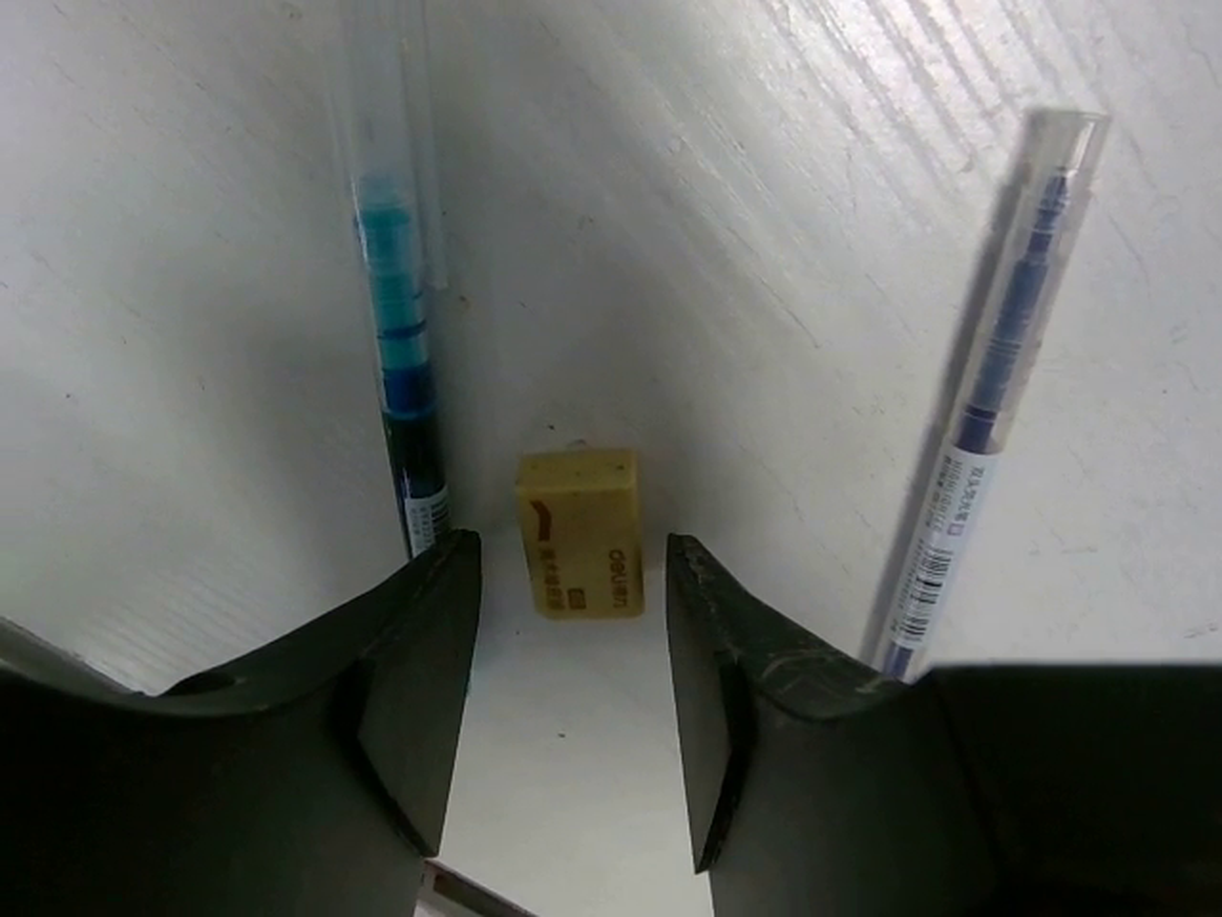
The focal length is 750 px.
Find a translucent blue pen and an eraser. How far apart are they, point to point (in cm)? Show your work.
Translucent blue pen: at (403, 325), depth ≈ 12.2 cm
Eraser: at (577, 532), depth ≈ 14.1 cm
Offset across the image ≈ 4.5 cm
Depth offset = 14.1 - 12.2 = 1.9 cm
Straight-line distance = √(offset across the image² + depth offset²) = √(4.5² + 1.9²) = 4.9 cm
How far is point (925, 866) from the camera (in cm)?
4.1
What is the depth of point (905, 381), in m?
0.13
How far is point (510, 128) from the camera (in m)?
0.11
